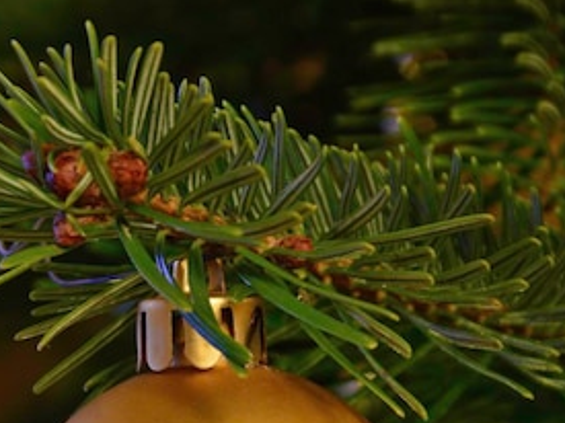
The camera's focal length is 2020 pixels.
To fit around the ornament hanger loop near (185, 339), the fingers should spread 19 mm.
